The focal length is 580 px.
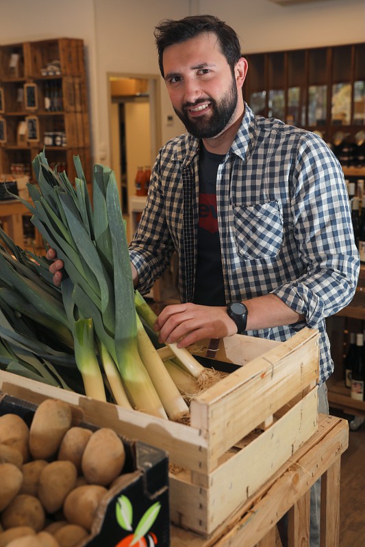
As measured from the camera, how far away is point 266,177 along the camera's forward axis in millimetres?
1686

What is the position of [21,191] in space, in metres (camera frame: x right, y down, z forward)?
(-1.63, -0.83, 5.84)

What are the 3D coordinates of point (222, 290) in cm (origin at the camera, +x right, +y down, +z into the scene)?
(13, 5, 186)

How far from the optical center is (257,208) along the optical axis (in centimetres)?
170

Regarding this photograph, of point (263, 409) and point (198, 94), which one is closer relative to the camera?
point (263, 409)

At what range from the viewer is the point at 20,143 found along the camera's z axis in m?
8.08

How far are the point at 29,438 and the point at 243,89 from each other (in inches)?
265

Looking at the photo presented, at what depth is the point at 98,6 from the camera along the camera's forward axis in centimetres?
716

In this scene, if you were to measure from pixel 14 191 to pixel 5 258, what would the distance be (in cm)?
401

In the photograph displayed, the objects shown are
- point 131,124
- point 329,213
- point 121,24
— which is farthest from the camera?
point 131,124

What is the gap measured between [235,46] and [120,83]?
8.37 meters

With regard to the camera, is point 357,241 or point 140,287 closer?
point 140,287

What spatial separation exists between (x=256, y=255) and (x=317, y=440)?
62cm

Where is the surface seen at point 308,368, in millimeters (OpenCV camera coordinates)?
(261, 197, 1198)

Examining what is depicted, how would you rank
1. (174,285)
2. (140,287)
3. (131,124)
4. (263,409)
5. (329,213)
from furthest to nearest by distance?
1. (131,124)
2. (174,285)
3. (140,287)
4. (329,213)
5. (263,409)

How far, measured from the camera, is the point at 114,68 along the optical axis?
748cm

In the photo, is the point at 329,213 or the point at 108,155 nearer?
the point at 329,213

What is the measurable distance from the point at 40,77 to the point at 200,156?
619 centimetres

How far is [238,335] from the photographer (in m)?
1.33

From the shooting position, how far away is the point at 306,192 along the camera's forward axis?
158cm

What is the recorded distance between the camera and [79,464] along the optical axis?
91cm

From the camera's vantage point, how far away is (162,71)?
1807 millimetres

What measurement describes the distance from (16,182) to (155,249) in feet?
12.0
